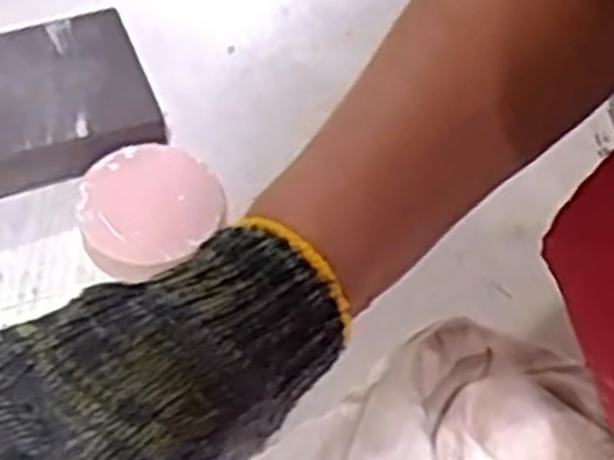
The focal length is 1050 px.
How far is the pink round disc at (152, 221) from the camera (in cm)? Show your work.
Endpoints: (76, 212), (227, 212)
Actual size ~ 6.5 cm
Size in the image = 227 - 76 = 151 px
Distance from the camera = focal length * actual size / size in the image = 1050 * 6.5 / 151 = 45.2 cm
